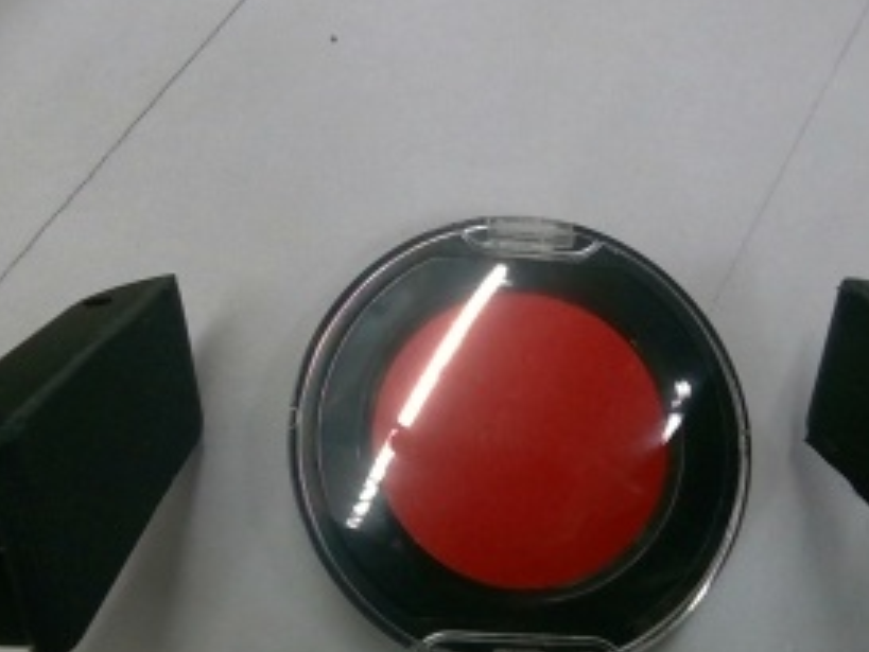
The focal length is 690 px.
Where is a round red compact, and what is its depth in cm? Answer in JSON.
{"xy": [520, 424], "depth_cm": 9.4}
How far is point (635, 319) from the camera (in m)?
0.098
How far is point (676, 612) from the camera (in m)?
0.089
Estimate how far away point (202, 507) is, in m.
0.096
